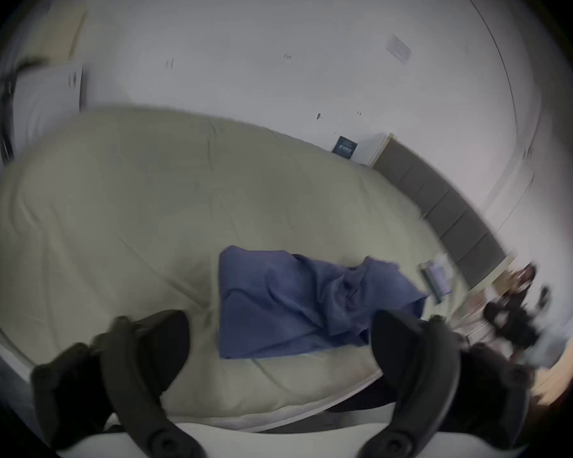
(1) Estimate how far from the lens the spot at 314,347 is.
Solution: 21.2 cm
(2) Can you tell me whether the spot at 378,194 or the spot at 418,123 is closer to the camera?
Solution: The spot at 378,194
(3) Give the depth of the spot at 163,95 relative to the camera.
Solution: 70.2 cm
